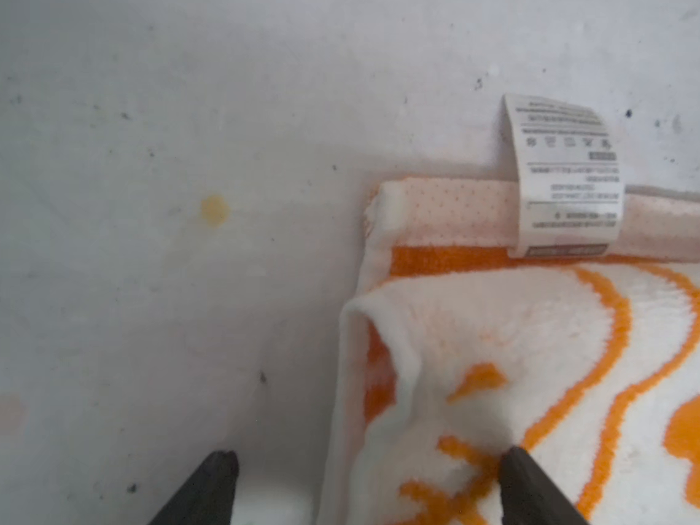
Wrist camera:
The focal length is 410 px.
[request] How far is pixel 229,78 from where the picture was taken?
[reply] 9.2 centimetres.
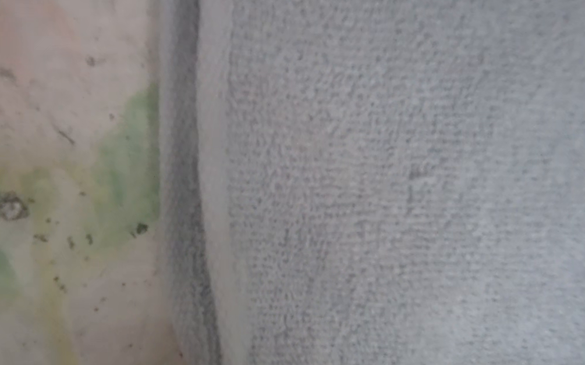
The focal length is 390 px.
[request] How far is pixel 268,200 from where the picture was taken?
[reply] 8.8 centimetres.
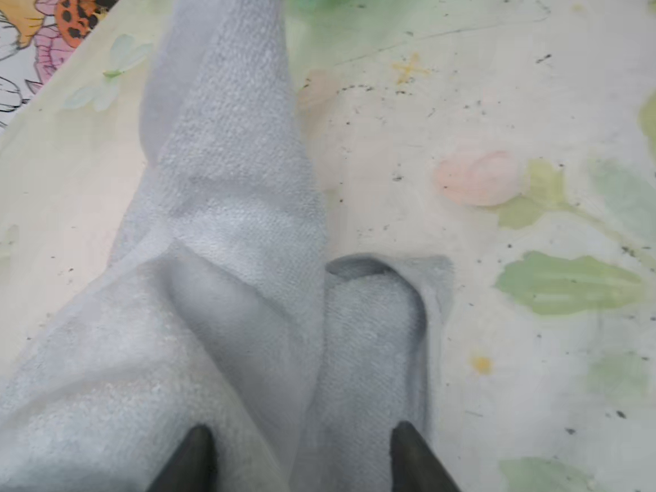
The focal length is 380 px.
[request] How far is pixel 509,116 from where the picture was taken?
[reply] 20.9 centimetres.
